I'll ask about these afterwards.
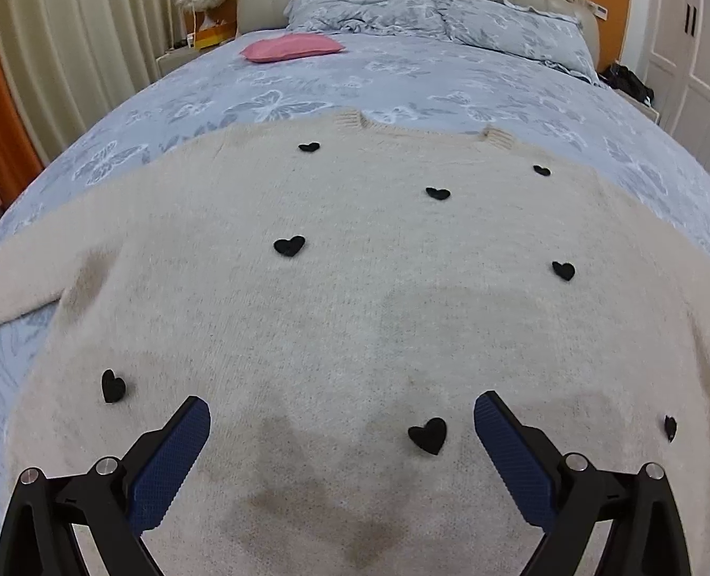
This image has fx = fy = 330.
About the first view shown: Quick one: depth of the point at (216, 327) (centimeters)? The estimated depth of the point at (216, 327) from the camera is 16.0 centimeters.
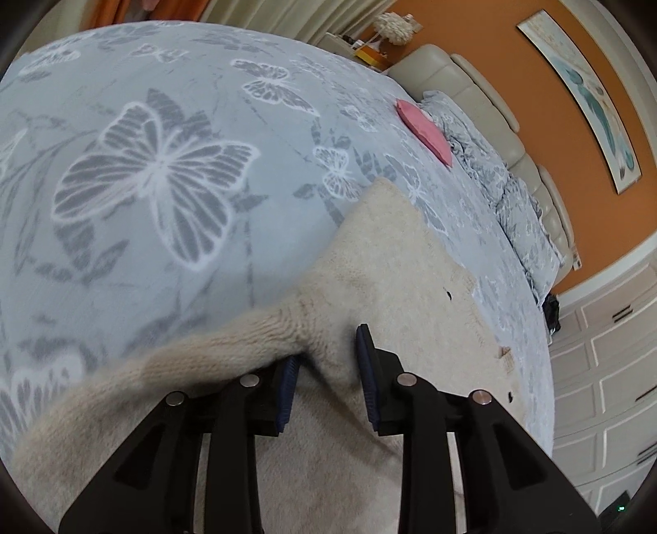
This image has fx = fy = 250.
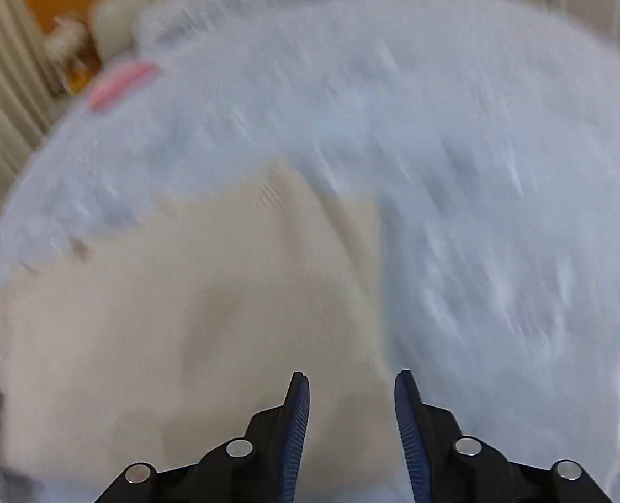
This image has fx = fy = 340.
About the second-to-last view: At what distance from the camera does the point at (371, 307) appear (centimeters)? The camera depth at the point at (371, 307) is 15.4 centimeters.
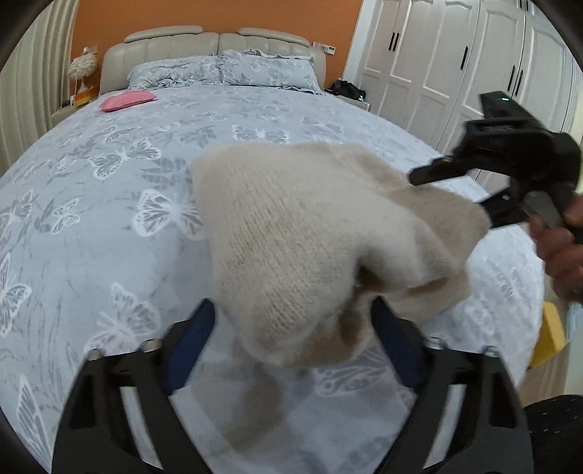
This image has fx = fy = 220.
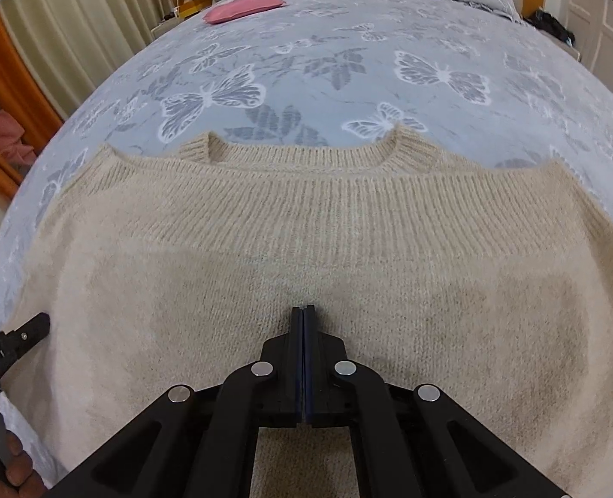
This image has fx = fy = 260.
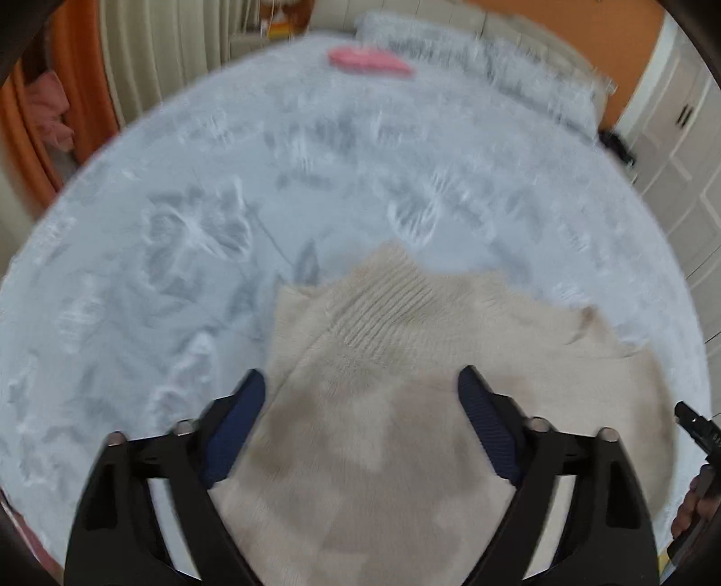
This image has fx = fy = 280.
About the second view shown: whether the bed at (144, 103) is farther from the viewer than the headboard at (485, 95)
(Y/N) N
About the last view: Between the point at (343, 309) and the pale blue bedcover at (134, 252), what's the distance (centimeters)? The estimated distance from the pale blue bedcover at (134, 252) to the point at (343, 309) is 19.9 centimeters.
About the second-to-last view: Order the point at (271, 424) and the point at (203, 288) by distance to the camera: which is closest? Of the two, the point at (271, 424) and the point at (203, 288), the one nearest the camera is the point at (271, 424).
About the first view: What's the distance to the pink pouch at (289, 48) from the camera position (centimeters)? The camera is separated from the pink pouch at (289, 48) by 60.6 centimeters.
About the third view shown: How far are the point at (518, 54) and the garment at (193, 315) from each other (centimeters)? From the point at (518, 54) to the garment at (193, 315) it is 63.1 centimeters.
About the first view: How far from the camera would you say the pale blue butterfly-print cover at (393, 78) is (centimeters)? The z-distance from the camera to the pale blue butterfly-print cover at (393, 78) is 48.3 centimeters.
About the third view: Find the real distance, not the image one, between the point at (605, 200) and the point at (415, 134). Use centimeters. As the crow flies, the point at (605, 200) to the point at (415, 134) is 20.9 centimeters.
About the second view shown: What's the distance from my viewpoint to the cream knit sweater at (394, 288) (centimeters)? The camera depth at the cream knit sweater at (394, 288) is 17.8 centimeters.
